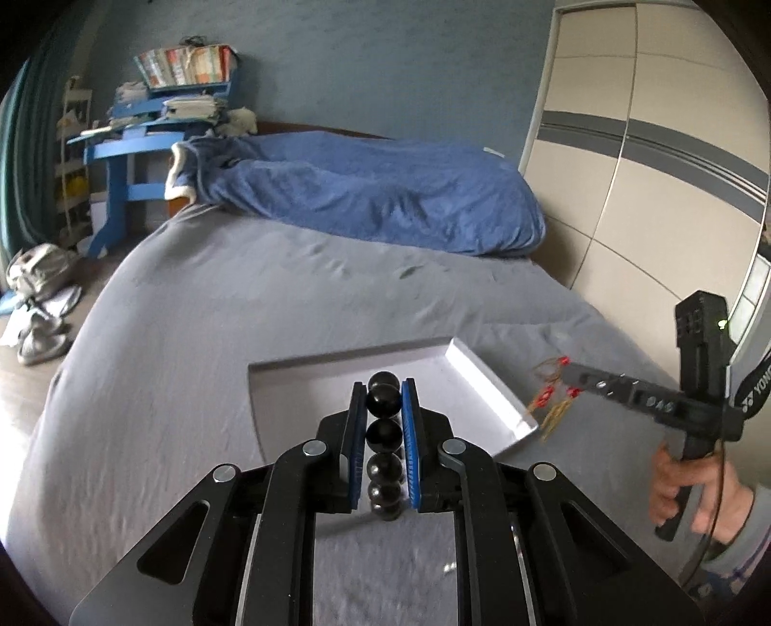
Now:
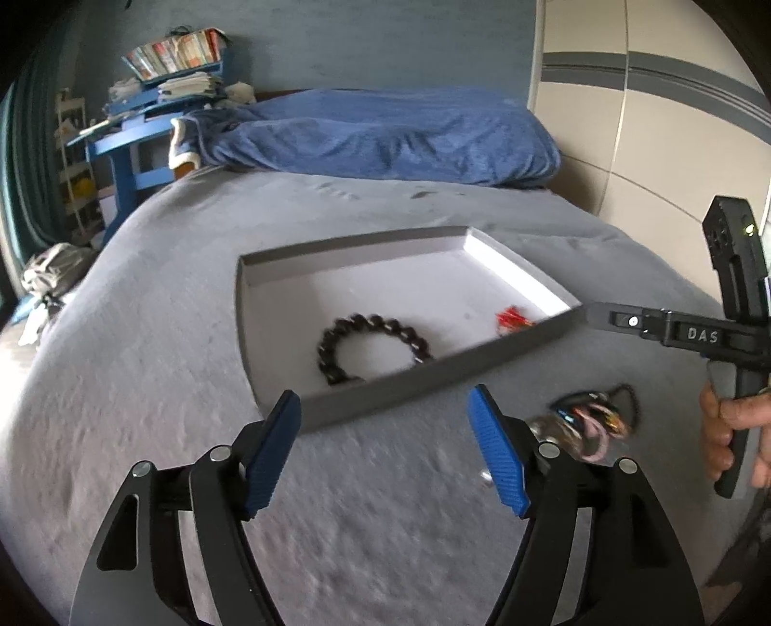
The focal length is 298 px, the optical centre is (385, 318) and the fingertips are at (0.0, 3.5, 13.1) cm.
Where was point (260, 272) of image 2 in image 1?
[266, 377]
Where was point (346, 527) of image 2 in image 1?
[352, 600]
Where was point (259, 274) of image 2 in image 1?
[264, 379]
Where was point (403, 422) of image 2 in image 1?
[390, 529]
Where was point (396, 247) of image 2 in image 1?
[385, 357]
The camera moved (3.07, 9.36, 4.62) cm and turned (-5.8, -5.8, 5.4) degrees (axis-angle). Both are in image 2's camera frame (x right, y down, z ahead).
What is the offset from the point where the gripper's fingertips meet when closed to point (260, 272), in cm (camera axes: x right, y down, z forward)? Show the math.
Match in image 1: (266, 377)
Lens distortion: too large to triangulate
Depth by eye: about 28.5 cm
Right of the camera: about -12.9 cm
Down from the camera: about -4.7 cm
From the fingertips = (right, down, depth) - fingertips = (-12.9, -4.7, 28.5) - (0.0, 3.5, 13.1) = (-12.9, -8.2, 15.4) cm
Would the fingertips close on that exact spot? no
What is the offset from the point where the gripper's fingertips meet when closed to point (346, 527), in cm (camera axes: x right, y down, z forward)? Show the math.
Match in image 1: (352, 600)
Lens distortion: noticeable, but triangulation still works here
Without the rotation = (352, 600) rotated by (5.8, 5.8, -5.4) degrees = (407, 548)
Disparity in x = 407 - 346 = 61 px
Pixels from centre = 407 - 385 = 22 px
Depth = (focal length * move right - pixels from centre * move ahead) / disparity = (298 * 3.07 - 22 * 4.62) / 61 = (914.86 - 101.64) / 61 = 813.22 / 61 = 13.3 cm
Right of the camera: about -2.2 cm
Down from the camera: about 11.5 cm
From the fingertips = (right, down, depth) - fingertips = (-2.2, 11.5, 13.3) - (0.0, 3.5, 13.1) = (-2.2, 8.0, 0.2) cm
Would the fingertips close on that exact spot? no
